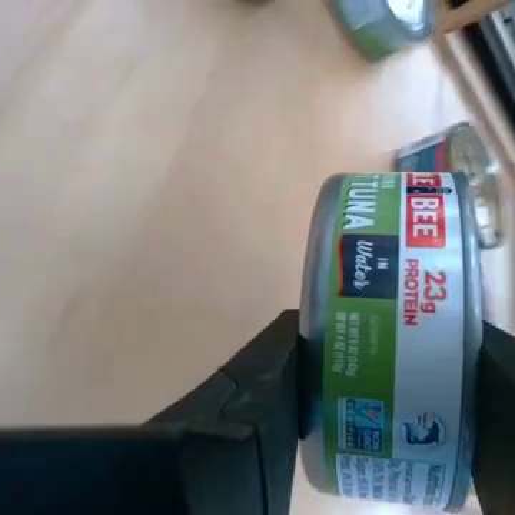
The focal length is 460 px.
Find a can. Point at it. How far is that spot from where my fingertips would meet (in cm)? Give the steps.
Where the fingertips would meet: at (366, 335), depth ~ 10.9 cm
Can: at (392, 293), depth ~ 8.7 cm
Forward = object depth - fingertip depth = 8.7 - 10.9 = -2.2 cm
Right of the fingertips ~ 0.3 cm
Down from the fingertips ~ -1.2 cm
Total distance = sqrt(forward**2 + right**2 + down**2) = sqrt((-2.2)**2 + 0.3**2 + (-1.2)**2) = 2.5 cm
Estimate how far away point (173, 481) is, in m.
0.037
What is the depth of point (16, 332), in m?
0.116
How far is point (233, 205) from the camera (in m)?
0.184
